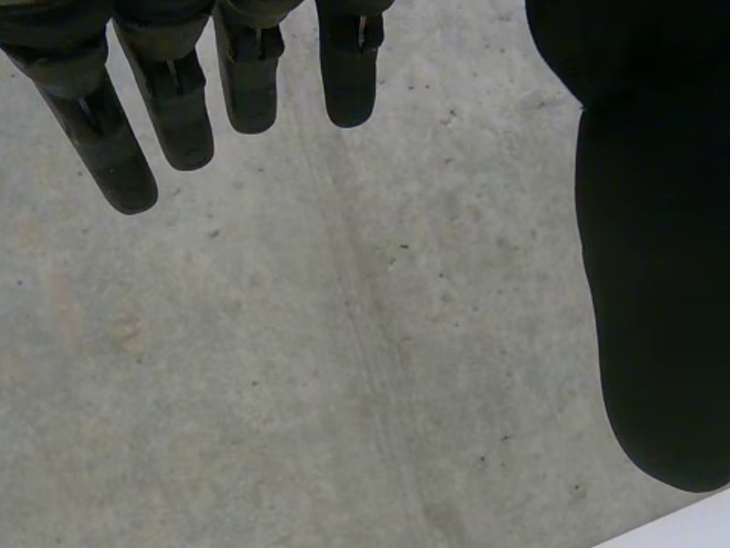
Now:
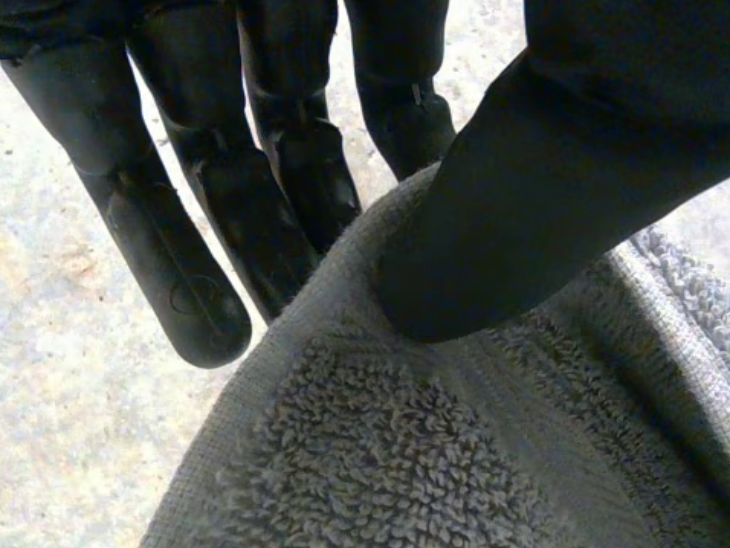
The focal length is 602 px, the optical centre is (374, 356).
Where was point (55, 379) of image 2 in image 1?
[89, 425]
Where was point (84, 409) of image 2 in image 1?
[109, 454]
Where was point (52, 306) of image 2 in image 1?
[98, 362]
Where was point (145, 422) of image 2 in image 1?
[159, 472]
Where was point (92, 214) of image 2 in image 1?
[143, 288]
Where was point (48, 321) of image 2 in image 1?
[92, 375]
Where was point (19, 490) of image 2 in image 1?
[42, 516]
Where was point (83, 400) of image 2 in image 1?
[109, 446]
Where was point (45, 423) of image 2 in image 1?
[74, 462]
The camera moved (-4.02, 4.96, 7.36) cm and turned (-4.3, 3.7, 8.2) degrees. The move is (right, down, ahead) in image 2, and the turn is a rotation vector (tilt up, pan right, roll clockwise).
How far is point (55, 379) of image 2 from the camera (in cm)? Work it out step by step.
Same point in image 1: (89, 425)
Lens distortion: small
Corrected for the turn = (89, 425) rotated by (4.3, -3.7, -8.2) degrees = (53, 425)
Parallax in y = 425 - 379 = 46 px
Pixels from centre = 425 - 356 = 69 px
Depth = (focal length * move down - pixels from centre * move ahead) / parallax = (602 * 4.96 - 69 * 7.36) / 46 = (2985.92 - 507.84) / 46 = 2478.08 / 46 = 53.9 cm
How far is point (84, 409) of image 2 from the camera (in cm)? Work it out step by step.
Same point in image 1: (109, 454)
Lens distortion: small
Corrected for the turn = (109, 454) rotated by (4.3, -3.7, -8.2) degrees = (79, 451)
Parallax in y = 451 - 409 = 42 px
Pixels from centre = 451 - 356 = 95 px
Depth = (focal length * move down - pixels from centre * move ahead) / parallax = (602 * 4.96 - 95 * 7.36) / 42 = (2985.92 - 699.2) / 42 = 2286.72 / 42 = 54.4 cm
